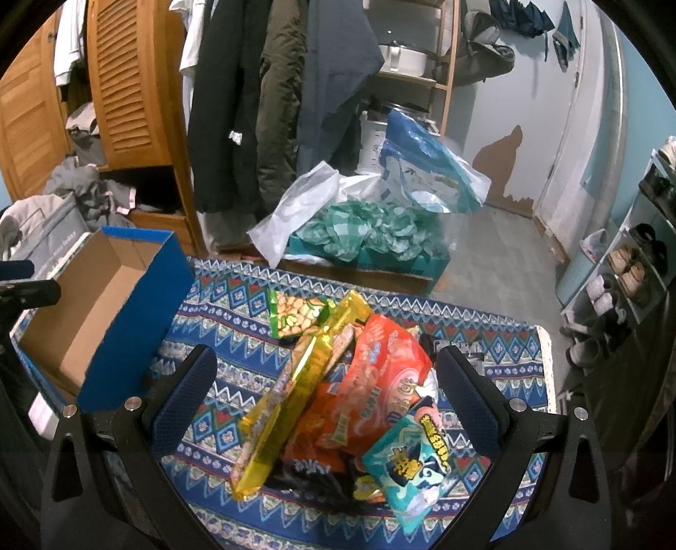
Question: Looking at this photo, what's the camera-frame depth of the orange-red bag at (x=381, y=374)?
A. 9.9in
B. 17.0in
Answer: A

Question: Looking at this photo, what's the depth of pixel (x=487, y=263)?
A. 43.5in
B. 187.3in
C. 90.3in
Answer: A

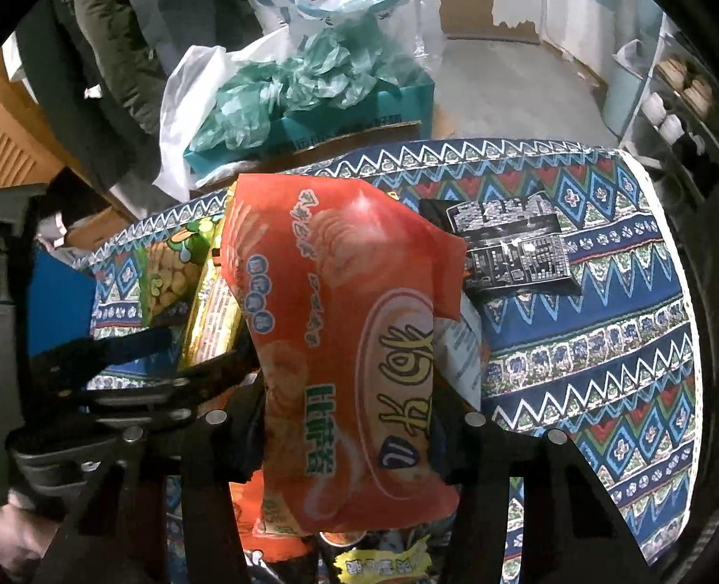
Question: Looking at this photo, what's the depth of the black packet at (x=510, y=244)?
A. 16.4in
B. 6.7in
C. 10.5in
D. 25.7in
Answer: B

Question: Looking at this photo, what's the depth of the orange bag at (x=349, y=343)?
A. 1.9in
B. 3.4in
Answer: B

